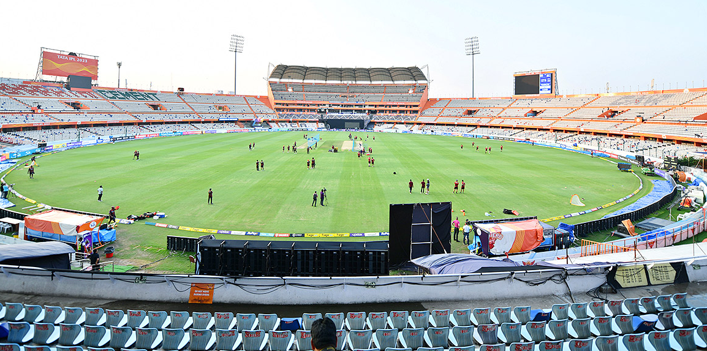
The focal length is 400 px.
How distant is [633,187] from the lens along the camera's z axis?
101 ft

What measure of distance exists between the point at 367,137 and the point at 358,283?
65.1 m

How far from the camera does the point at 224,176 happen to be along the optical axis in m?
33.2

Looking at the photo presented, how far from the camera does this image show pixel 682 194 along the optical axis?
94.5ft

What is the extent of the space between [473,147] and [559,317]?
55.1 metres

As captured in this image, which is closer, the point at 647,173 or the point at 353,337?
the point at 353,337

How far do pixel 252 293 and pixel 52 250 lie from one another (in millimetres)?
7277

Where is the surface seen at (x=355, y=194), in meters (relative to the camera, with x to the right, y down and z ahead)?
(0.10, 1.30, 27.17)

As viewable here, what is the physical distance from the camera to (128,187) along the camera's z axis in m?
28.1

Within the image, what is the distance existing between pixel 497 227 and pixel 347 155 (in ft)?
109

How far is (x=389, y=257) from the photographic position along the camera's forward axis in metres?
14.1

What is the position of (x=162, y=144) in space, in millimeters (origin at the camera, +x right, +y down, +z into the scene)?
(-29913, -4876, 61680)

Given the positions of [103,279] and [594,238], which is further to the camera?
[594,238]

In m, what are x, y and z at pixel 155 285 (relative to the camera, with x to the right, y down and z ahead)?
(-4.97, 2.75, 9.90)

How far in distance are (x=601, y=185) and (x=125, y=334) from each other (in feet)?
111

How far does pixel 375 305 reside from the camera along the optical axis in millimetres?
9842

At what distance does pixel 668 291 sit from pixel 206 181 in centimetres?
2850

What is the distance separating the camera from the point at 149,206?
23.2 meters

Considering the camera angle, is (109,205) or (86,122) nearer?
(109,205)

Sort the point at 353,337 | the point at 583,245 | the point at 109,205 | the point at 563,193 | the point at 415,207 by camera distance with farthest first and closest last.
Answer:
the point at 563,193 → the point at 109,205 → the point at 583,245 → the point at 415,207 → the point at 353,337

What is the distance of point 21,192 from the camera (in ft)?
85.9

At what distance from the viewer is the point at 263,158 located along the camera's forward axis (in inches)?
1767

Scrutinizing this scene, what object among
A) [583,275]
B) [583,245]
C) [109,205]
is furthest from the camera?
[109,205]
